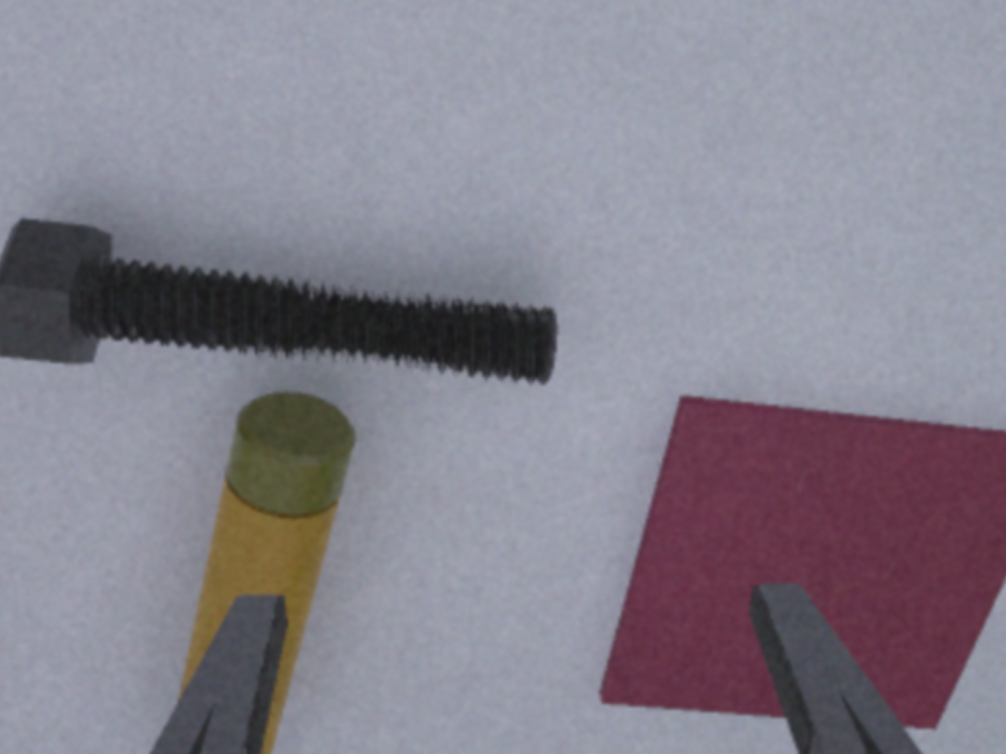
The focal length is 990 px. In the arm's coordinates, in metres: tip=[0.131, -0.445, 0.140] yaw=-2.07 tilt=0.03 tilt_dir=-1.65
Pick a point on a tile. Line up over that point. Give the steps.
Tile: pixel (835, 528)
Going straight down, the gripper lands at: (492, 356)
Error right in the picture ≈ 0.058 m
Error up in the picture ≈ -0.033 m
Picture right, in the arm's axes = (cos(yaw), sin(yaw)) = (cos(-2.07), sin(-2.07)) = (-0.479, -0.878)
Picture up, in the arm's axes = (-sin(yaw), cos(yaw)) = (0.878, -0.479)
Move = error right × picture right + error up × picture up = 0.058 × (-0.479, -0.878) + (-0.033) × (0.878, -0.479) = (-0.057, -0.035) m
Goal = tip + move = (0.131, -0.445) + (-0.057, -0.035) = (0.074, -0.480) m
Distance to move = √((-0.057)² + (-0.035)²) = 0.067 m
Lined up to begin with (within 0.02 m)? 0.067 ≥ 0.02, so no
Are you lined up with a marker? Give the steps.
Marker: pixel (275, 522)
Going straight down, the gripper lands at: (492, 356)
Error right in the picture ≈ -0.033 m
Error up in the picture ≈ -0.016 m
Picture right, in the arm's axes = (cos(yaw), sin(yaw)) = (cos(-2.07), sin(-2.07)) = (-0.479, -0.878)
Picture up, in the arm's axes = (-sin(yaw), cos(yaw)) = (0.878, -0.479)
Move = error right × picture right + error up × picture up = -0.033 × (-0.479, -0.878) + (-0.016) × (0.878, -0.479) = (0.002, 0.037) m
Goal = tip + move = (0.131, -0.445) + (0.002, 0.037) = (0.133, -0.408) m
Distance to move = √(0.002² + 0.037²) = 0.037 m
Lined up (within 0.02 m)? 0.037 ≥ 0.02, so no
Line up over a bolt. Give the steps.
Bolt: pixel (95, 297)
Going straight down, the gripper lands at: (492, 356)
Error right in the picture ≈ -0.055 m
Error up in the picture ≈ 0.019 m
Picture right, in the arm's axes = (cos(yaw), sin(yaw)) = (cos(-2.07), sin(-2.07)) = (-0.479, -0.878)
Picture up, in the arm's axes = (-sin(yaw), cos(yaw)) = (0.878, -0.479)
Move = error right × picture right + error up × picture up = -0.055 × (-0.479, -0.878) + 0.019 × (0.878, -0.479) = (0.043, 0.039) m
Goal = tip + move = (0.131, -0.445) + (0.043, 0.039) = (0.174, -0.406) m
Distance to move = √(0.043² + 0.039²) = 0.058 m
Lined up to begin with (within 0.02 m)? 0.058 ≥ 0.02, so no
